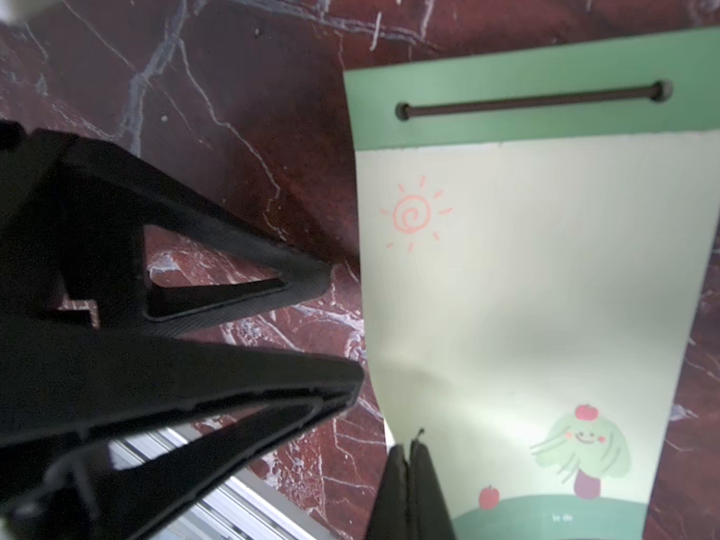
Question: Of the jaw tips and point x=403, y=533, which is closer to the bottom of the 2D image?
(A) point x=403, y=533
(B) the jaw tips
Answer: (A)

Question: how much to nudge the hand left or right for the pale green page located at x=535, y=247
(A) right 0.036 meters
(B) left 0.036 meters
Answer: (A)

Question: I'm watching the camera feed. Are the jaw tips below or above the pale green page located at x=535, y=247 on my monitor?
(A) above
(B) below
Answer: (B)

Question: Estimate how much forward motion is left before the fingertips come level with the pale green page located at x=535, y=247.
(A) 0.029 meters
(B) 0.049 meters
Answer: (A)

